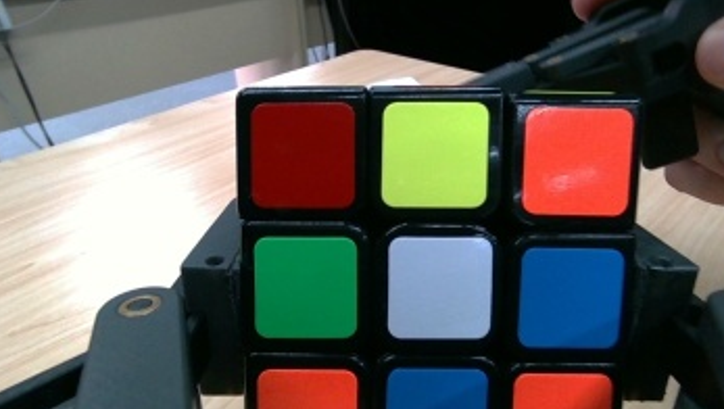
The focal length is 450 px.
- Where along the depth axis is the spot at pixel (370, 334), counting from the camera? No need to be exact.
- Estimated at 3 inches.
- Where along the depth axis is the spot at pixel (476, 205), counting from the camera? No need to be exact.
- Estimated at 3 inches.
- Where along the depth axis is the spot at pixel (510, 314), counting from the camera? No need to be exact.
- Estimated at 3 inches.
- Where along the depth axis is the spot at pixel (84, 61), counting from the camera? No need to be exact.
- Estimated at 54 inches.
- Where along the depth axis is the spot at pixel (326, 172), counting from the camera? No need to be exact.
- Estimated at 3 inches.
